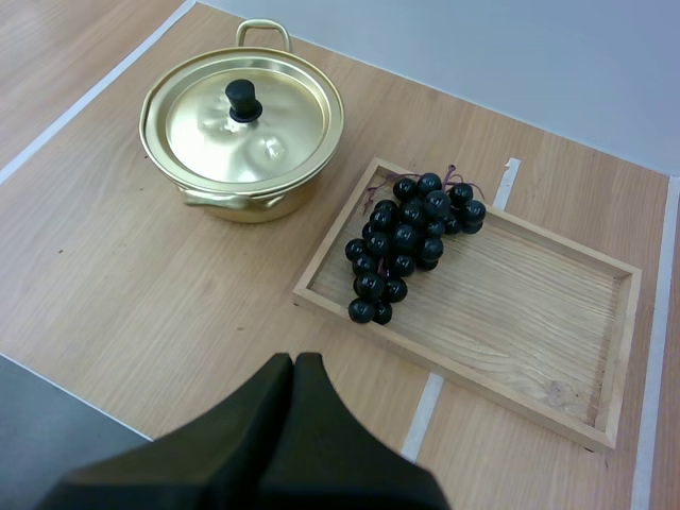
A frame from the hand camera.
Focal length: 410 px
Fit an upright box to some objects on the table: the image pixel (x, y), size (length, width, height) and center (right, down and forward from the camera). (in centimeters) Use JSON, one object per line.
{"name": "gold pot", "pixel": [242, 134], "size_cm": [16.9, 16.3, 10.0], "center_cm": [-8.3, -10.8, 37.3]}

